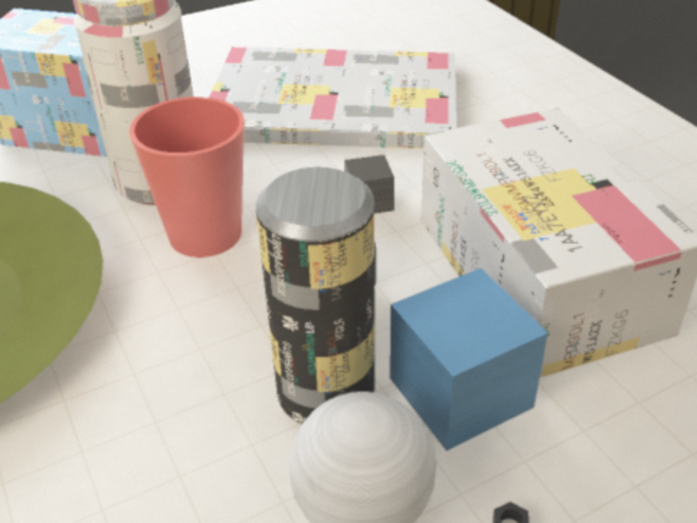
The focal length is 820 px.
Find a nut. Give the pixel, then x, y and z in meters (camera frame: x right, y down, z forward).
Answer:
(513, 515), at (0.078, 0.119, 0.389)

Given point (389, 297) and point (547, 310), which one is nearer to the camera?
point (547, 310)

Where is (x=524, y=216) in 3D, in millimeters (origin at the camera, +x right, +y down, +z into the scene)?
(98, -25, 454)

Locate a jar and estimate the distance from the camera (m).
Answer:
[130, 59], 0.510 m

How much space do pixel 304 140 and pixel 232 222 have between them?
0.439 ft

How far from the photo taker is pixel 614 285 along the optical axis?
428 millimetres

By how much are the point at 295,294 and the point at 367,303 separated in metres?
0.039

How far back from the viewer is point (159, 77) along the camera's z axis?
0.524 meters

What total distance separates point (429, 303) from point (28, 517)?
8.64 inches

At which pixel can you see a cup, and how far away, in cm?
(195, 179), 49.5 cm

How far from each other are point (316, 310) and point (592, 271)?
0.147 meters

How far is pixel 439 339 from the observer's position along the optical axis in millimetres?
404

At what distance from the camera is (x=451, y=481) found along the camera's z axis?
0.409 metres

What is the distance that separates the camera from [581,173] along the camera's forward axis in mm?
485

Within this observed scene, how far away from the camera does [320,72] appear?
70.8 cm

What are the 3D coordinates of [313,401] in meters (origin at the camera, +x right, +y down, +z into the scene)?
(-0.017, 0.070, 0.417)

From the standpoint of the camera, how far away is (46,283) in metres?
0.514

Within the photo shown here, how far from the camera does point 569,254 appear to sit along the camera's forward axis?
42.9cm

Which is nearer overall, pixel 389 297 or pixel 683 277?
pixel 683 277
